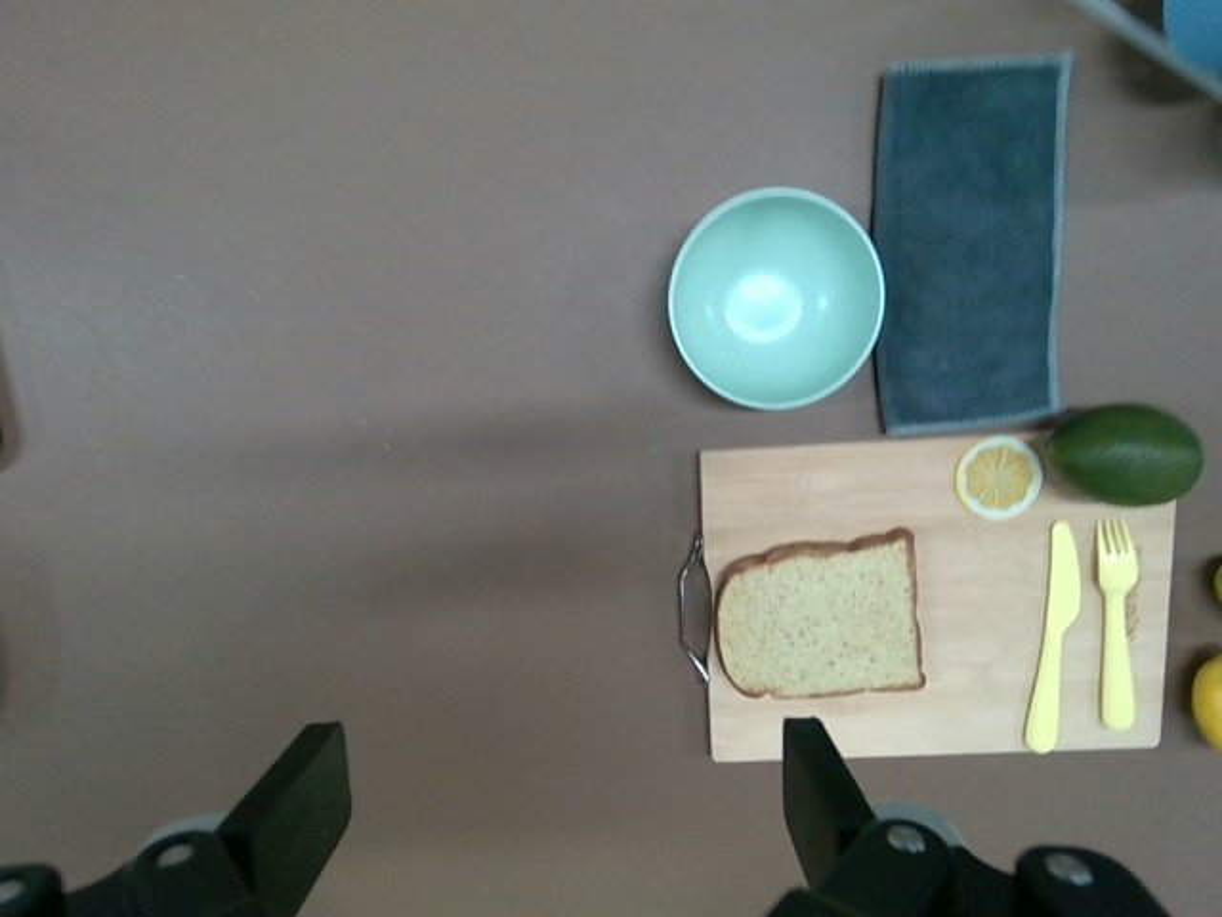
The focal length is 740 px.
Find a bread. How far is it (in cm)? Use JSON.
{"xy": [816, 616], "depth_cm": 51.9}
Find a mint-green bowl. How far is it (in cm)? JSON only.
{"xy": [778, 272], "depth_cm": 49.1}
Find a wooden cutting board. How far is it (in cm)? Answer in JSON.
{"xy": [982, 572], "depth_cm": 52.4}
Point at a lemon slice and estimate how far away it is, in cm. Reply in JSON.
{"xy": [999, 476], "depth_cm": 50.8}
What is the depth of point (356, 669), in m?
0.56
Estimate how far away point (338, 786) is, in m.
0.15
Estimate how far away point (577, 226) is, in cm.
50.4
